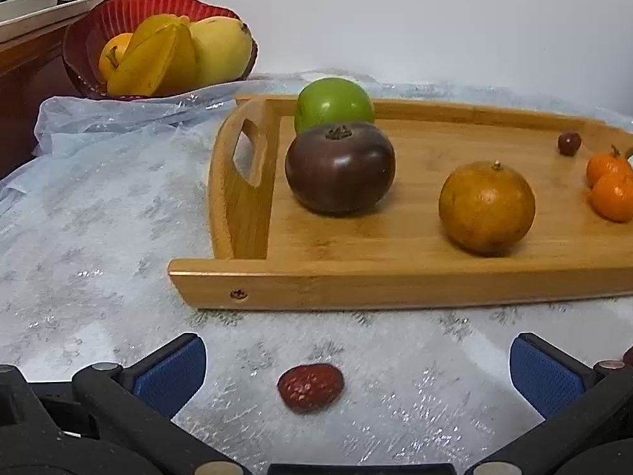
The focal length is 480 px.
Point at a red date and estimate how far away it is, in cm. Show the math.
Position in the image: (311, 388)
Opposite edges: (280, 398), (344, 376)
Size in pixels = √((344 − 280)² + (398 − 376)²) = 68 px
True size ≈ 2.7 cm
Distance from the camera = focal length × true size ÷ size in pixels = 480 × 2.7 ÷ 68 = 19.1 cm
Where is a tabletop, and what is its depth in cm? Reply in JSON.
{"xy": [45, 234], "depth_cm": 26.4}
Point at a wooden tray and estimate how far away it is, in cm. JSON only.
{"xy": [459, 282], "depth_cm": 22.2}
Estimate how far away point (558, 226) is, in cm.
29.7
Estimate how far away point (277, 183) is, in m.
0.311
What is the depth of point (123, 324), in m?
0.207
